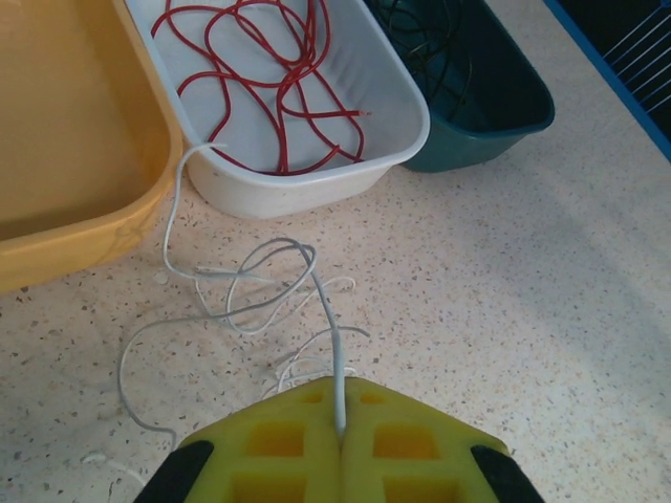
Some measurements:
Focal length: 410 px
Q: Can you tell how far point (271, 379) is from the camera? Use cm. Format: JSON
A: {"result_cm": 22.8}
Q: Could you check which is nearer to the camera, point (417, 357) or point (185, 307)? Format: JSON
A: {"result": "point (185, 307)"}
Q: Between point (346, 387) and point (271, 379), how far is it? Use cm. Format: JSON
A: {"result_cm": 15.6}
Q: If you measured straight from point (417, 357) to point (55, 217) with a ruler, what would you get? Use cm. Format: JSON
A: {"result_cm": 23.0}
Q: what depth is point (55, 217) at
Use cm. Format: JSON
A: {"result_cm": 21.9}
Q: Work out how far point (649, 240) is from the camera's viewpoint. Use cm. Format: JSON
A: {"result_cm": 43.8}
